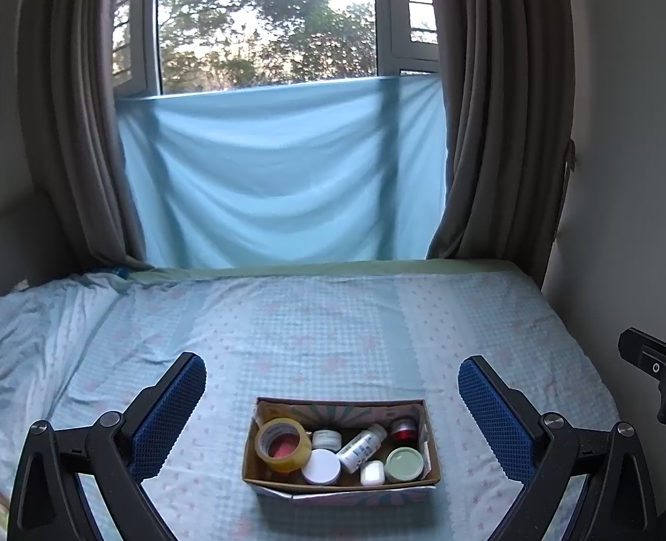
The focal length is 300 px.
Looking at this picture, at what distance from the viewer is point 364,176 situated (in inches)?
41.45

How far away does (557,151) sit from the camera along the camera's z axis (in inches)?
28.89

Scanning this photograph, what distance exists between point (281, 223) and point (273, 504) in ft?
3.14

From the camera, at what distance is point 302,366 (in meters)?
0.67

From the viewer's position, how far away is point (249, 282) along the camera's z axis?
0.93 meters

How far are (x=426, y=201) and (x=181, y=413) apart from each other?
3.756 ft

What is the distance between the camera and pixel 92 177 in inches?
29.99

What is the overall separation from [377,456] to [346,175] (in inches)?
35.29

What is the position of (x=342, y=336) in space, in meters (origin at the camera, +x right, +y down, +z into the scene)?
(0.023, 0.165, 0.739)

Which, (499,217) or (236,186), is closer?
(499,217)

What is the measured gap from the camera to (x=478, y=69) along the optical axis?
0.63 m

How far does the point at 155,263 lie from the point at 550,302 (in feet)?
5.66

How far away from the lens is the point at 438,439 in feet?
1.64

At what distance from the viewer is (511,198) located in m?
0.88

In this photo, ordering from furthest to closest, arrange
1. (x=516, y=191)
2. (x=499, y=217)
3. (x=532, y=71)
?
(x=499, y=217) > (x=516, y=191) > (x=532, y=71)

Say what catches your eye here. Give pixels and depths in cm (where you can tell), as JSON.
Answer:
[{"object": "small white case", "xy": [372, 473], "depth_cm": 43.2}, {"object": "red-lidded jar", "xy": [403, 429], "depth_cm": 48.6}, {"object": "light blue cloth", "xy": [279, 177], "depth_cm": 104.9}, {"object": "window", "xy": [265, 30]}, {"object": "white bottle", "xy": [362, 446], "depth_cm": 46.3}, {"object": "larger white round lid", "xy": [322, 465], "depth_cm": 42.7}]

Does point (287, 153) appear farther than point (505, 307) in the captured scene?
Yes

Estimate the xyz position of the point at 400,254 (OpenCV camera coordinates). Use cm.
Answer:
(28.2, -6.6, 124.1)
